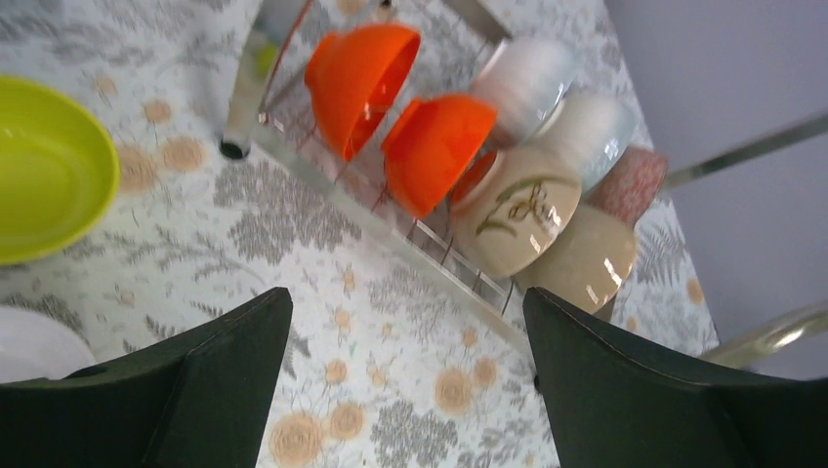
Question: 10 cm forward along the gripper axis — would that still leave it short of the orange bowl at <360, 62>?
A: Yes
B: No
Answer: A: Yes

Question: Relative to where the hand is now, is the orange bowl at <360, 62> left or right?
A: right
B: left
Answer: B: left

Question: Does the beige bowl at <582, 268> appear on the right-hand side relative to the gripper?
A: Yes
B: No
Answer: A: Yes

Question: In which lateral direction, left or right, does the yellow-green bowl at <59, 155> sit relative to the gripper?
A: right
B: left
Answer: B: left

